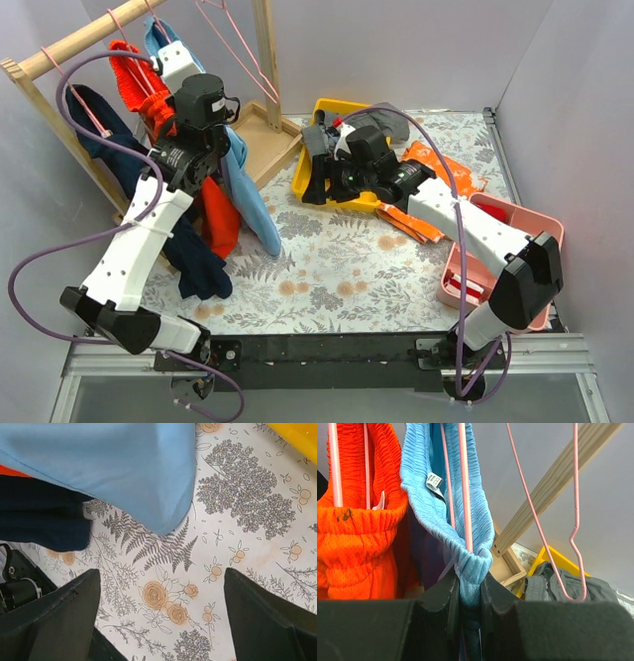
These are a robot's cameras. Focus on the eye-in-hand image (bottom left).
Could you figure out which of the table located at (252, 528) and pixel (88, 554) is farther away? Pixel (88, 554) is deeper.
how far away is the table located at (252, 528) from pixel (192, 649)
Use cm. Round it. I'd say 18 cm.
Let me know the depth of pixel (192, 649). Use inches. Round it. I'd estimate 15 in.
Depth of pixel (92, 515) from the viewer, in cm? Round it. About 45 cm from the camera.
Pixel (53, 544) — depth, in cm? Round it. 41 cm, roughly.
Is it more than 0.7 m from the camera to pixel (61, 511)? No.
